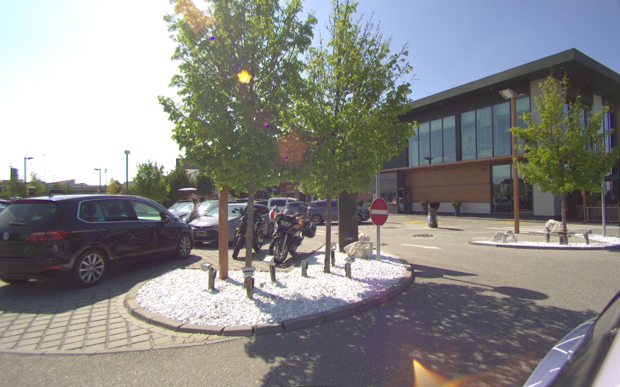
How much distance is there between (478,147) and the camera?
23.9m

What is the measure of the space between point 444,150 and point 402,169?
4.10 meters

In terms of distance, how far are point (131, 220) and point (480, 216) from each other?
23.4 m

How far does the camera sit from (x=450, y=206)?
25.7 meters

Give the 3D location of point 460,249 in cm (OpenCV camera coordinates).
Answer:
(432, 161, 898)

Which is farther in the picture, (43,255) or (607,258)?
(607,258)

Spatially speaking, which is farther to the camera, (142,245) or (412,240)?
(412,240)

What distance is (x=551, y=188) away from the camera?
966 centimetres

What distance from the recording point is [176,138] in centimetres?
471

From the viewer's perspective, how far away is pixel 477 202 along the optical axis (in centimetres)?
2385

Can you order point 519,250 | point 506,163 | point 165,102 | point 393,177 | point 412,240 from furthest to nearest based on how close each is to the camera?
point 393,177 → point 506,163 → point 412,240 → point 519,250 → point 165,102

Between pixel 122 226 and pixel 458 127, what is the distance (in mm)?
25104

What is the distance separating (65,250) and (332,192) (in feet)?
14.8

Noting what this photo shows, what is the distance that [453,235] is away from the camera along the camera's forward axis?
13278 millimetres

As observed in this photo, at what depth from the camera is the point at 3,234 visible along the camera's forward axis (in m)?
5.04

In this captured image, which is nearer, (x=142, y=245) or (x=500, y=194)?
(x=142, y=245)

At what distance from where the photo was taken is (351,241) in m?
8.20

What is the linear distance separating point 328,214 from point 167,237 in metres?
4.04

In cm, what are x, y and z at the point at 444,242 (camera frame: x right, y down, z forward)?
(480, 173, 1106)

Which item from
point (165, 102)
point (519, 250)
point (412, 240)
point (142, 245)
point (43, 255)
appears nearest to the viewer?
point (165, 102)

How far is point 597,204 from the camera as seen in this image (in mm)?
18060

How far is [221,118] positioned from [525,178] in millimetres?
9968

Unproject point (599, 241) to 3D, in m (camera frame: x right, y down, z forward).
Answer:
(9.86, 1.66, 10.76)
